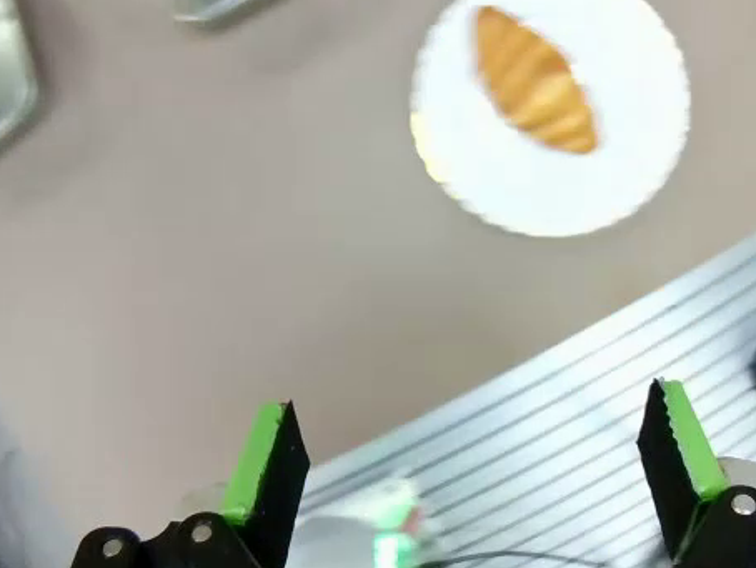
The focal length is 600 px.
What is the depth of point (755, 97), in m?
0.492
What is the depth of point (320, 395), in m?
0.504
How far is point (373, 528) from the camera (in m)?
0.646
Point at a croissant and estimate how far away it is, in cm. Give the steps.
Pixel: (533, 89)
Endpoints: (491, 7), (566, 150)
Span in the image = √((566 − 491)² + (150 − 7)²) = 161 px
True span ≈ 12.9 cm
Depth = focal length × true span ÷ span in the image = 600 × 12.9 ÷ 161 = 48.1 cm
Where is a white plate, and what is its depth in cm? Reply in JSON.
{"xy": [533, 189], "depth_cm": 48.3}
